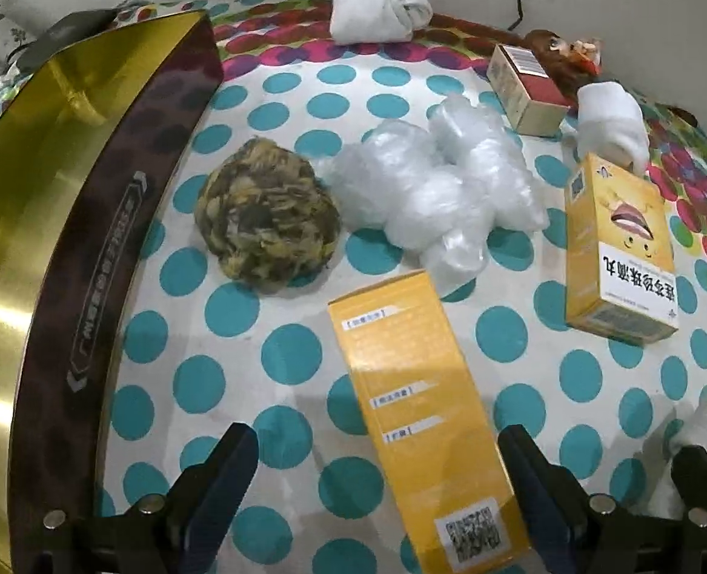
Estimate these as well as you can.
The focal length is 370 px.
How far away does the small red-topped box at pixel <525, 88> sit from the point where this was shot (millimeters)? A rough figure will do.
171
How far away does the long yellow box at pixel <419, 409> sit from the point where this was shot (millimeters)? A rough figure will do.
88
How far away does the spot at pixel <382, 74> sit from the point where this was shot (millimeters)? A rough figure will do.
212
How far away does the camouflage ball at pixel <268, 221> sit from the point where this was shot (millimeters)? A rough figure will do.
117
How far away does the spot at pixel <219, 188> sit from the point where this was shot (millimeters)? A rough figure will do.
118
How far away does the spot at pixel <537, 286> sit from the point where this was shot (millimeters)? A rough figure will do.
155
What's the distance to the spot at pixel <239, 531> from the camera position (millimeters)? A rough figure will do.
116
